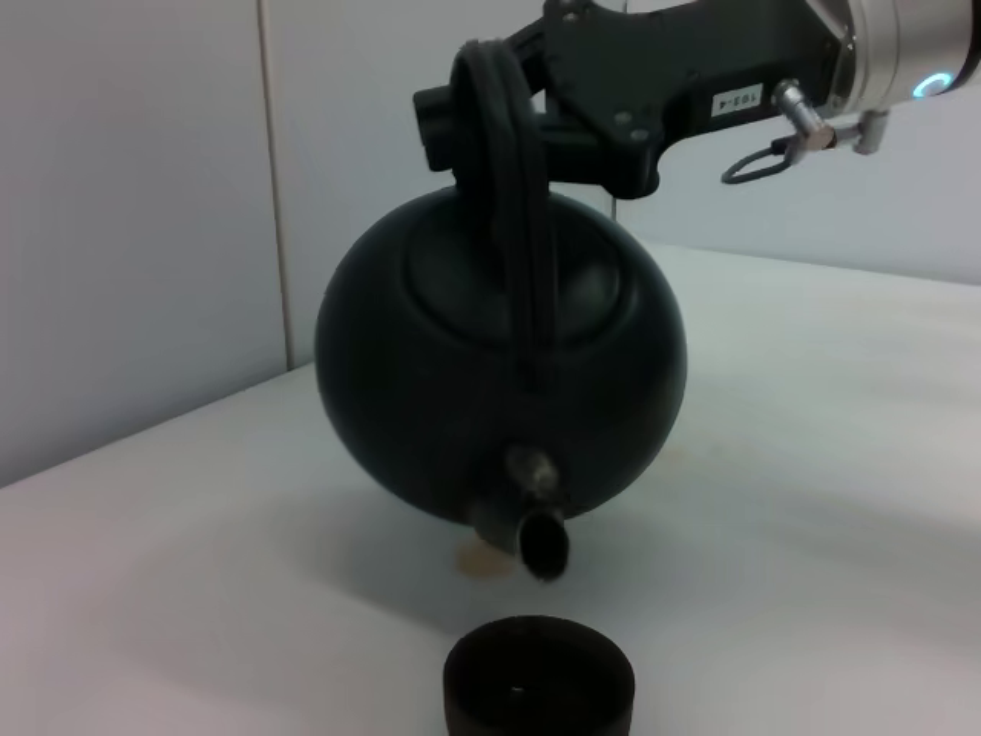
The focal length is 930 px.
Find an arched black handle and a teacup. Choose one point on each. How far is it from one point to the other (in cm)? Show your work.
Arched black handle: at (512, 169), depth ≈ 24.3 cm
Teacup: at (535, 692), depth ≈ 27.8 cm
Difference in the image plane ≈ 14.8 cm
Depth difference = 27.8 - 24.3 = 3.5 cm
Straight-line distance = √(difference in the image plane² + depth difference²) = √(14.8² + 3.5²) = 15.2 cm
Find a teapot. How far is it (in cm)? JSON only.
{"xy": [500, 359], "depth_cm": 26.1}
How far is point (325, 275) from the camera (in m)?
0.558
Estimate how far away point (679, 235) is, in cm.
82.0
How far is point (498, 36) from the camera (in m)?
0.635
